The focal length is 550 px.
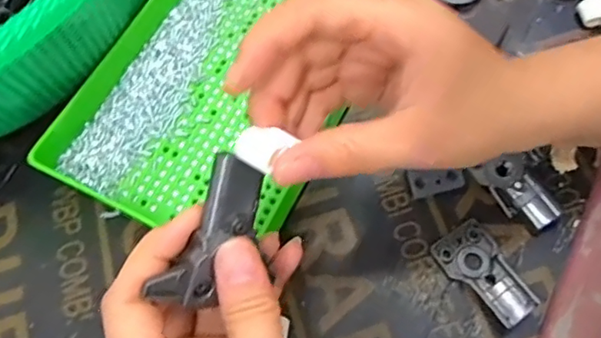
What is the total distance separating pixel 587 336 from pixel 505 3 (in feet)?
0.742

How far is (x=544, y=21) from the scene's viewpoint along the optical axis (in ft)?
1.233

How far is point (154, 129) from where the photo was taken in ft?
1.169

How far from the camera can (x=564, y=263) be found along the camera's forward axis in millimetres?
314

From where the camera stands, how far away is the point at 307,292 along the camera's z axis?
12.74 inches

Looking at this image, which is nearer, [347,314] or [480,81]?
[480,81]

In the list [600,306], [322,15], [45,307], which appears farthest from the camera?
[45,307]

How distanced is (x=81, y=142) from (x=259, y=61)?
0.195 meters

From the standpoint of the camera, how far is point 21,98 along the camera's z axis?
0.320 metres

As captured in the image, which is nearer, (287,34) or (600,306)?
(287,34)

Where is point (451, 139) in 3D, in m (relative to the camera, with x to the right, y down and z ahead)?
(0.058, -0.012, 0.208)

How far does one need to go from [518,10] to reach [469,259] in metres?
0.185

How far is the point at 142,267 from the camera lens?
20.9 centimetres

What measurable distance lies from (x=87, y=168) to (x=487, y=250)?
245mm

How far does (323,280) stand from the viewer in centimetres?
32.4

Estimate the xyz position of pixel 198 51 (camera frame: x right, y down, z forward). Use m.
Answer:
(-0.068, -0.080, 0.373)

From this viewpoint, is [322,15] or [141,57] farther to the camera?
[141,57]

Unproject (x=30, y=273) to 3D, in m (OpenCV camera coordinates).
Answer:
(-0.161, 0.062, 0.345)

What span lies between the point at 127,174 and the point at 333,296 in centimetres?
14.7

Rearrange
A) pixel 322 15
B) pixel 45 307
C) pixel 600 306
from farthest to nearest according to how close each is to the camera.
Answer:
pixel 45 307
pixel 600 306
pixel 322 15

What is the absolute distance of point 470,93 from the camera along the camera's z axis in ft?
0.679

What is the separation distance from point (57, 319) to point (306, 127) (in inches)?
7.92

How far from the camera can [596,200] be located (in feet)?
1.048
